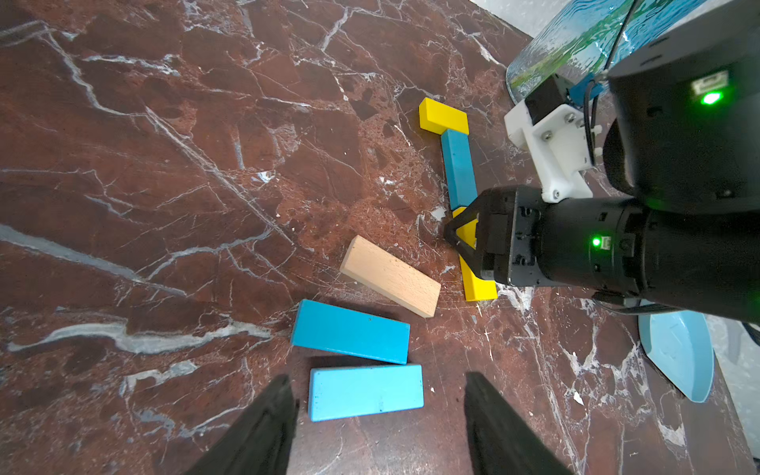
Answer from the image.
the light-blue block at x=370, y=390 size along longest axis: 8.7 cm
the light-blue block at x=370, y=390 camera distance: 19.3 cm
